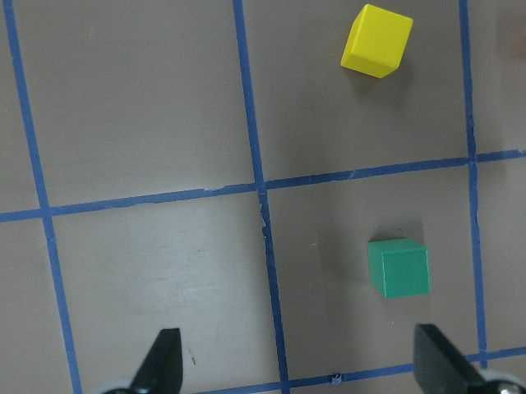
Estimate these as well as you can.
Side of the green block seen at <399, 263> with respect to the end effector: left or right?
right

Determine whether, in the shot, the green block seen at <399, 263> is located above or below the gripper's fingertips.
above

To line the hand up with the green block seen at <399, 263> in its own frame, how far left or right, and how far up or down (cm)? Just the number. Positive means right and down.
12.4, 3.6

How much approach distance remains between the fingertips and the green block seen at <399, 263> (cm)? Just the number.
23.3

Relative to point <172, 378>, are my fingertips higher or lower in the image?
higher

